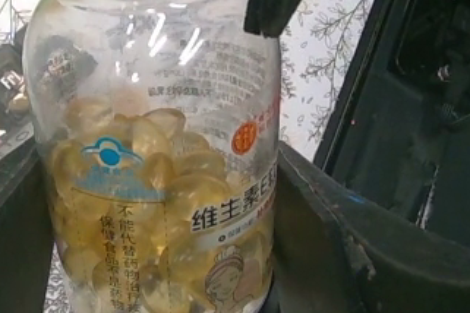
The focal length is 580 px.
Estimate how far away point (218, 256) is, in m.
0.109
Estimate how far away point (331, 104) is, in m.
0.359
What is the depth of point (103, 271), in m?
0.110
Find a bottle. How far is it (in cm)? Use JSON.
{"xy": [155, 97], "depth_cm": 9.4}
